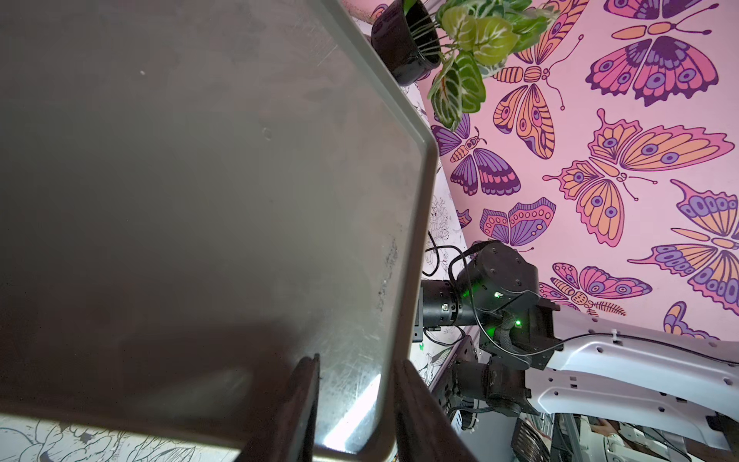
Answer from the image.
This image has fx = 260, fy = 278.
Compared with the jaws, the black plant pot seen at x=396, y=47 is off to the right.
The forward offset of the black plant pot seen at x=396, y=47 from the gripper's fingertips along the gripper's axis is 32.5 cm.
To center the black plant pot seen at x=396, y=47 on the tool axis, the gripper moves 4.9 cm right and 13.0 cm up.
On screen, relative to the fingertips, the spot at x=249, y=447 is lower.
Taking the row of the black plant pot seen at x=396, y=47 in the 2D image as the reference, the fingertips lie below it.
